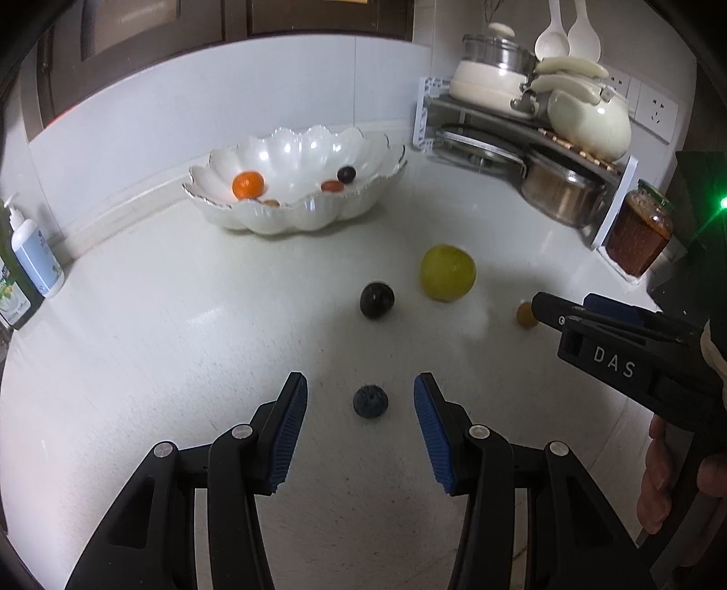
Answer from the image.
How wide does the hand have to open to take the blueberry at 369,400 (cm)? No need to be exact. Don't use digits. Two centimetres
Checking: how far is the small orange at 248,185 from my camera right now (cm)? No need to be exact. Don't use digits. Thirty-two centimetres
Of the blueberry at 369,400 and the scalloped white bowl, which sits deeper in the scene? The scalloped white bowl
